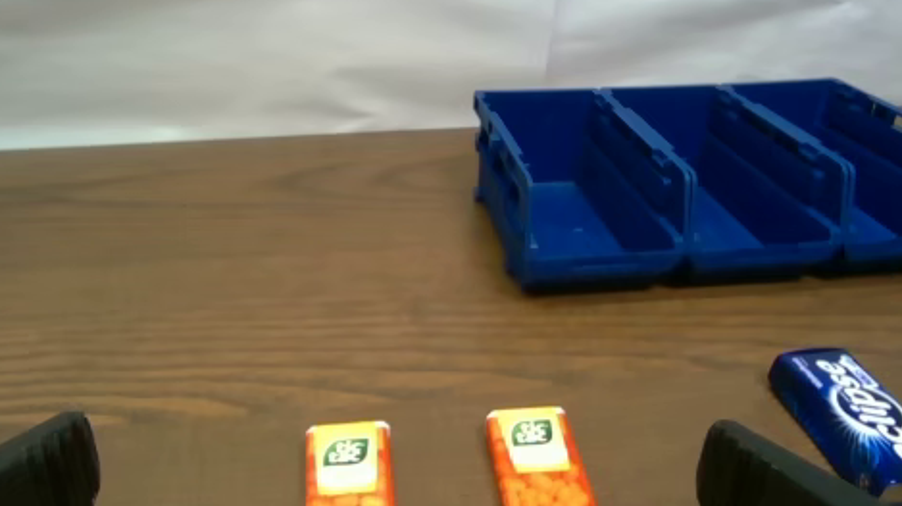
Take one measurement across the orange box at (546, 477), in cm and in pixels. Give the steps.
True span ≈ 3.7 cm
Endpoints: (500, 488), (583, 469)
Apparent span = √((583 − 500)² + (488 − 469)²) = 85 px
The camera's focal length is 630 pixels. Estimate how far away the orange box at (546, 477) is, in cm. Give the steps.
Depth = focal length × true span / apparent span = 630 × 3.7 / 85 = 27.4 cm
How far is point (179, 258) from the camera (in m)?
0.437
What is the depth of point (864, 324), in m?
0.368
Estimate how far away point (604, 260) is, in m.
0.373
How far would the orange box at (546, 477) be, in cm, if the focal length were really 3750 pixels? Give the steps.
Depth = focal length × true span / apparent span = 3750 × 3.7 / 85 = 163.2 cm
